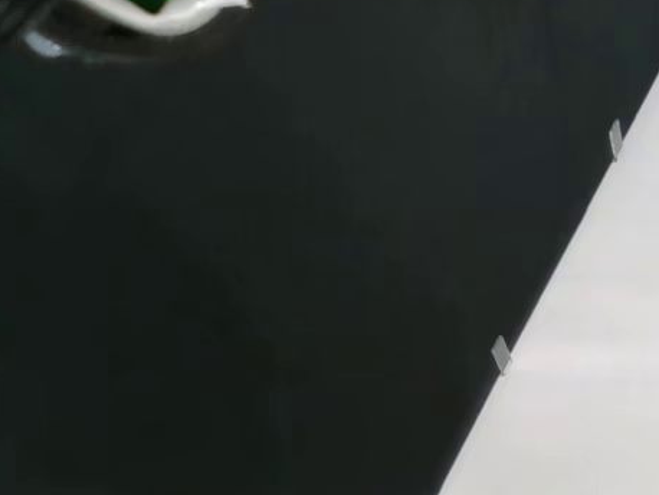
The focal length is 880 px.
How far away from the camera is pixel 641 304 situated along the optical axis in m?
0.809

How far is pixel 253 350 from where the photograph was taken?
52.0 centimetres

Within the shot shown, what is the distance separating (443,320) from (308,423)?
0.175 m

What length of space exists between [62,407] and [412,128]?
308mm

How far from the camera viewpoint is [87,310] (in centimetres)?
41.0

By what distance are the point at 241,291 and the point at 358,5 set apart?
0.182 m

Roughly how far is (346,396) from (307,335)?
0.079 meters

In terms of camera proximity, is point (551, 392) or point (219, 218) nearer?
point (219, 218)

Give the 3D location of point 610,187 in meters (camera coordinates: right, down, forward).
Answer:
(0.281, -0.060, 0.901)

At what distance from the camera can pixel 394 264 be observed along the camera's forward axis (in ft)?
2.061

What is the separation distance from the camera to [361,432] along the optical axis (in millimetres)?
647

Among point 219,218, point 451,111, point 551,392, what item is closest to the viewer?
point 219,218

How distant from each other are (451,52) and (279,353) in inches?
9.65

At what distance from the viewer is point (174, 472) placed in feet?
1.601

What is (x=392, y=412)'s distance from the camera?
0.677m

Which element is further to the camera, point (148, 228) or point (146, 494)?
point (146, 494)

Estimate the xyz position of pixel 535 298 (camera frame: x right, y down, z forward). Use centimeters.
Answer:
(19.8, 5.0, 85.4)

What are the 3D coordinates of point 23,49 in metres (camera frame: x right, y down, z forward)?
(-0.123, -0.079, 0.354)

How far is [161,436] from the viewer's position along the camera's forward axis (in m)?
0.472

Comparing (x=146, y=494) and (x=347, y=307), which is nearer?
(x=146, y=494)

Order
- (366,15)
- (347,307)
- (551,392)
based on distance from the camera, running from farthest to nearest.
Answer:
(551,392) → (347,307) → (366,15)

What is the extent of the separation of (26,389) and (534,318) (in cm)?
55.8

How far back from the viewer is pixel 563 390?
785 mm
